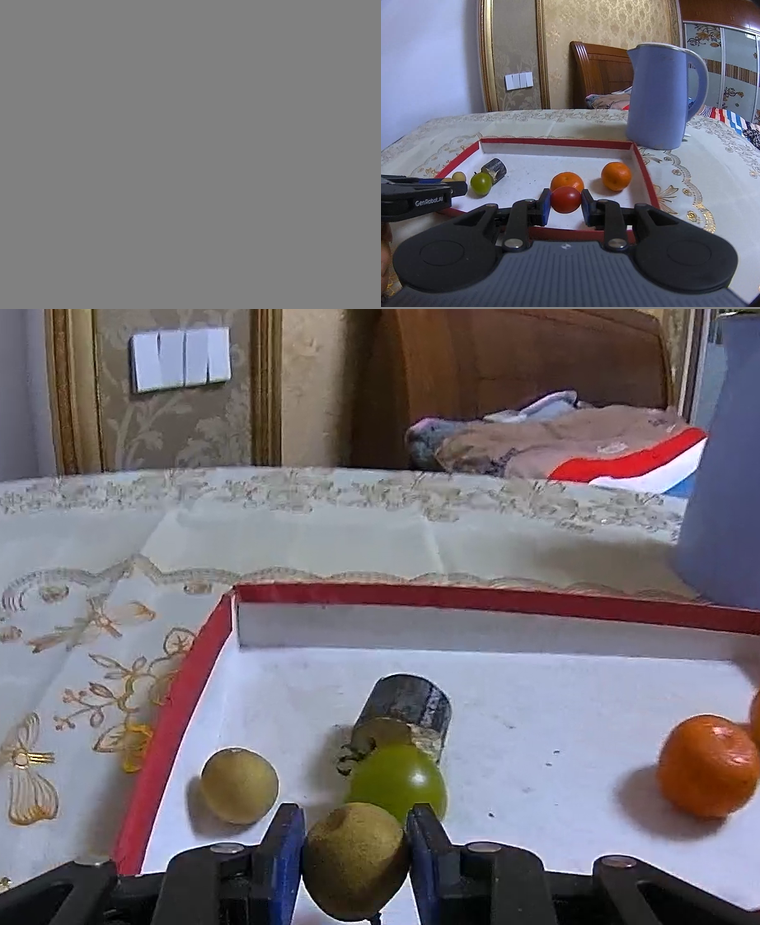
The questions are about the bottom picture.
Report the depth value at the green fruit @ (398, 780). Answer in centimeters.
19.5 cm

In three-dimensional space, how far apart are the brownish fruit @ (355, 871) and the red tray @ (177, 692)? Answer in centimeters.
12.8 cm

From the camera's point of view, is the surface at (427, 846) or the red tray @ (177, 692) farther away?
the red tray @ (177, 692)

Compare the depth of the surface at (231, 421) and the brownish fruit @ (355, 871); which is closer to the camera?
the brownish fruit @ (355, 871)

At what distance from the camera does the small tan fruit @ (239, 784) appear? Answer in centimeters.
20.0 cm

Report the depth value at the surface at (655, 547). Answer in centimeters.
50.2 cm

Of the surface at (326, 447) and the surface at (409, 845), which sits deeper in the scene?
the surface at (326, 447)

Check the photo: how much farther is the surface at (659, 724) than the surface at (370, 912)? Answer in centimeters.
15.0 cm

